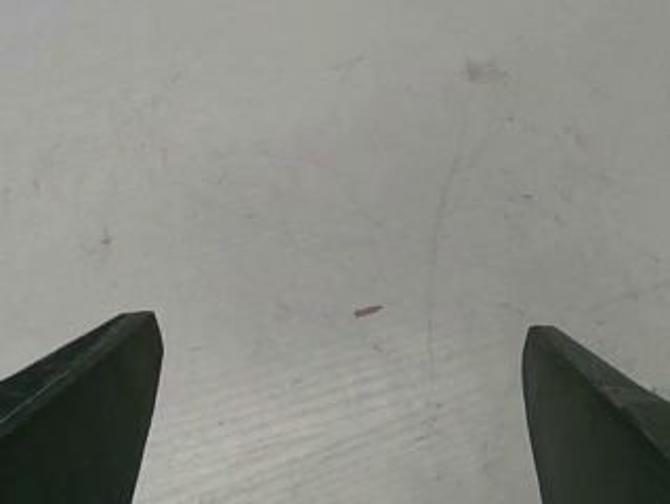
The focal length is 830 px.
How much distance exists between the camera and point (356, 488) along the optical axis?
343 millimetres

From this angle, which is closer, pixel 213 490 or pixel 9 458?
pixel 9 458

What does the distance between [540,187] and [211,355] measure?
166 mm

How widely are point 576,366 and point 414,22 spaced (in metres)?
0.316

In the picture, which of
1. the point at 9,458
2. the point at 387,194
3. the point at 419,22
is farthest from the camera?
the point at 419,22

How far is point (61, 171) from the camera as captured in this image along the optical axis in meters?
0.392

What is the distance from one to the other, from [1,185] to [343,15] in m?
0.183

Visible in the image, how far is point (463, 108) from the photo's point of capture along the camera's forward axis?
15.32 inches

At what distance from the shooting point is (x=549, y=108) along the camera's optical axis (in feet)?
1.269

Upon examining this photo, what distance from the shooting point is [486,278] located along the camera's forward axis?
36.5 centimetres

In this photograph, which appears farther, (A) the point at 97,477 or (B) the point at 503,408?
(B) the point at 503,408

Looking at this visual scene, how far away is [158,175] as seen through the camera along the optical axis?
0.388 meters

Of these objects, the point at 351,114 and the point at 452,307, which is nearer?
the point at 452,307

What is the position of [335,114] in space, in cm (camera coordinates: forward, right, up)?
(39.2, 0.0, 6.5)

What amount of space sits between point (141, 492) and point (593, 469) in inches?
11.05

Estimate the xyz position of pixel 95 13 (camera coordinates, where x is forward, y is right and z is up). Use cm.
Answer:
(41.5, -11.9, 11.9)

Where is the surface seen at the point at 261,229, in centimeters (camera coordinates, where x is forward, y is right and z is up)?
(37.8, -3.3, 1.0)

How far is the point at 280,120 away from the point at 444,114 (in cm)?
7.8

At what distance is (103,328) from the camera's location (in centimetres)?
13.8

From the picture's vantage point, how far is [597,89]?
1.274ft

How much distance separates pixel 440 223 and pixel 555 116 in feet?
0.252

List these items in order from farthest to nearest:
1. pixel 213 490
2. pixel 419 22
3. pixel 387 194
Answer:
1. pixel 419 22
2. pixel 387 194
3. pixel 213 490

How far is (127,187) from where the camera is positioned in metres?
0.387
